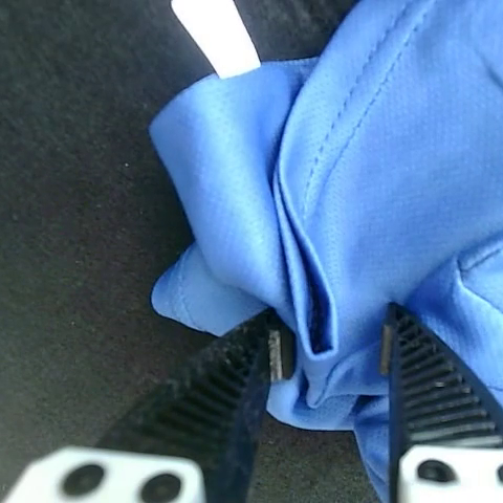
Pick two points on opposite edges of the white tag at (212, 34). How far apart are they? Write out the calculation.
Real size ≈ 1.5 cm
Edges: (196, 42), (242, 21)
Size in pixels = sqrt((242 - 196)^2 + (42 - 21)^2) = 51 px
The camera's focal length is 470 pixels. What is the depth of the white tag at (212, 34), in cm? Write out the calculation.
Distance = focal length * real size / size in pixels = 470 * 1.5 / 51 = 13.8 cm
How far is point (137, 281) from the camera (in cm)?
16.9
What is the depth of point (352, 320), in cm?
13.8
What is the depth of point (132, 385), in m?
0.188
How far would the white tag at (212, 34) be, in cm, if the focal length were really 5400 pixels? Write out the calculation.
Distance = focal length * real size / size in pixels = 5400 * 1.5 / 51 = 158.8 cm
